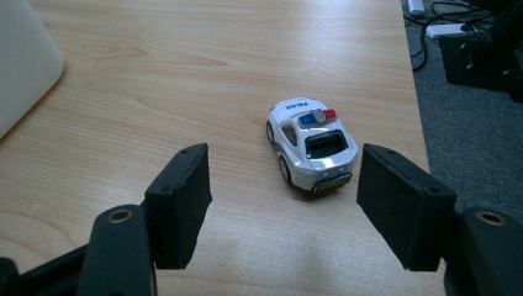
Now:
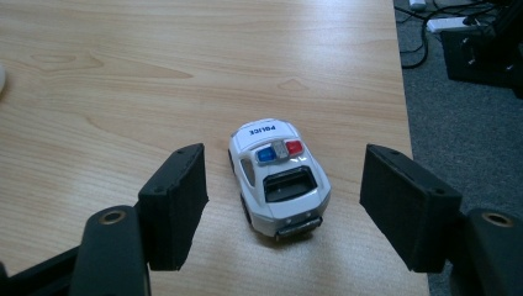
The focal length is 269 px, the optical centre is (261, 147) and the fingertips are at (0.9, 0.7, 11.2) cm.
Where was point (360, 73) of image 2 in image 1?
[375, 63]
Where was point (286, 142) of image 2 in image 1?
[323, 110]
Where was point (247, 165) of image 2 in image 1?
[288, 131]
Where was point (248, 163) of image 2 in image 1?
[290, 128]
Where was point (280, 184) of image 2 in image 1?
[317, 145]
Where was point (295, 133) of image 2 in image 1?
[325, 108]
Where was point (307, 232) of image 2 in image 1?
[338, 188]
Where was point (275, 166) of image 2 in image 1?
[314, 129]
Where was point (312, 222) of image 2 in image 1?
[344, 176]
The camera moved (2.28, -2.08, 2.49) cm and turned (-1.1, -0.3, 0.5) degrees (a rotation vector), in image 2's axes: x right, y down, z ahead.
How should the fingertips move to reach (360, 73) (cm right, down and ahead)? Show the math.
Match in image 1: (375, 63)
Lens distortion: small
Without the rotation = (375, 63) rotated by (1.1, 0.3, -0.5) degrees = (377, 56)
Disparity in x = 377 - 360 = 17 px
Pixels from centre = 377 - 261 = 116 px
Depth = (focal length × move right - pixels from centre × move ahead) / disparity = (269 × 2.28 - 116 × 2.49) / 17 = (613.32 - 288.84) / 17 = 324.48 / 17 = 19.1 cm
Right of the camera = (x - centre x) × depth / focal length = (360 - 261) × 19.1 / 269 = 7.0 cm
Down from the camera = (y - centre y) × depth / focal length = (73 - 147) × 19.1 / 269 = -5.3 cm
Offset = (right, down, depth) - fingertips = (7.0, -5.3, 19.1) - (0.9, 0.7, 11.2) = (6.1, -6.0, 7.9) cm
If I closed now, would that point be between the fingertips? no
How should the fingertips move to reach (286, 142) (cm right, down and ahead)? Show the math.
Match in image 1: (323, 110)
Lens distortion: small
Without the rotation = (323, 110) rotated by (1.1, 0.3, -0.5) degrees = (324, 104)
Disparity in x = 324 - 286 = 38 px
Pixels from centre = 324 - 261 = 63 px
Depth = (focal length × move right - pixels from centre × move ahead) / disparity = (269 × 2.28 - 63 × 2.49) / 38 = (613.32 - 156.87) / 38 = 456.45 / 38 = 12.0 cm
Right of the camera = (x - centre x) × depth / focal length = (286 - 261) × 12.0 / 269 = 1.1 cm
Down from the camera = (y - centre y) × depth / focal length = (142 - 147) × 12.0 / 269 = -0.2 cm
Offset = (right, down, depth) - fingertips = (1.1, -0.2, 12.0) - (0.9, 0.7, 11.2) = (0.2, -0.9, 0.8) cm
If I closed now, would that point be between the fingertips? maybe
